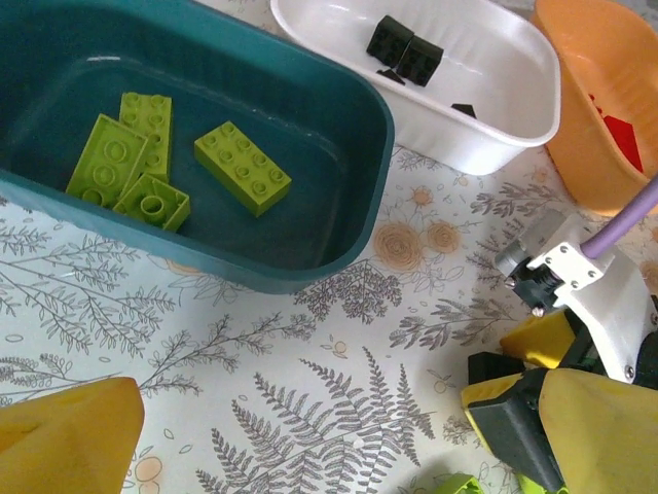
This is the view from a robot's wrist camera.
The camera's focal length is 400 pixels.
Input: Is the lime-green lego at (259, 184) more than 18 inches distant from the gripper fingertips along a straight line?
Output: no
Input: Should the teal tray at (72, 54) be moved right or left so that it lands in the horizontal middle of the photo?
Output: right
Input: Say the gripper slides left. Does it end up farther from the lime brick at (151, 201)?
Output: no
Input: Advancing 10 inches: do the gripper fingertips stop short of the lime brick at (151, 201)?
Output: no
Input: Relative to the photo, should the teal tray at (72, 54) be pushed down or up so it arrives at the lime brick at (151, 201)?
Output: down
